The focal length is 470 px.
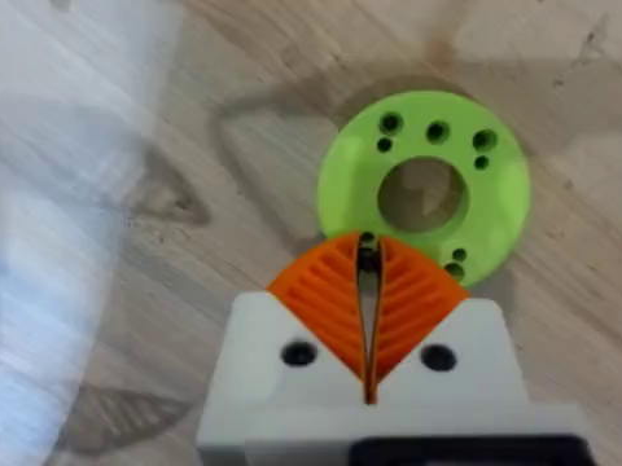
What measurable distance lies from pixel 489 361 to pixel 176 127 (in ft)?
0.549

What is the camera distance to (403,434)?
0.295ft

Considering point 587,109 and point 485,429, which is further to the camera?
point 587,109

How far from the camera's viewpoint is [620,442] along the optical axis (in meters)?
0.239

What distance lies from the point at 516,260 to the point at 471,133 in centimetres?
6.8

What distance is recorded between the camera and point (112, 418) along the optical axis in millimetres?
264

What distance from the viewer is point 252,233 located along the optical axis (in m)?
0.227

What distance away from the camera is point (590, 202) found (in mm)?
207

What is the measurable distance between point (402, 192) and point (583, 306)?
0.106 meters

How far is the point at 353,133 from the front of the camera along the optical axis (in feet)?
0.646

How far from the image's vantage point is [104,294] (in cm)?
24.4

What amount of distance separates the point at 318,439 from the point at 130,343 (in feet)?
0.607

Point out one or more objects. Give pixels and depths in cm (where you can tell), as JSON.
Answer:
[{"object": "green holed disc", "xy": [425, 188], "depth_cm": 21.2}, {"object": "small dark screw", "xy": [368, 256]}]

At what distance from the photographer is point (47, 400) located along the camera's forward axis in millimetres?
265

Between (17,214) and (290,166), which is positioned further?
(17,214)

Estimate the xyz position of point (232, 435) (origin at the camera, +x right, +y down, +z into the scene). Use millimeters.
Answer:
(-16, 41, 98)

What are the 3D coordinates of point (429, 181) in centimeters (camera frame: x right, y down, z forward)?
(5.4, -2.3, 21.1)

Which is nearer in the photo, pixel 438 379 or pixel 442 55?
pixel 438 379
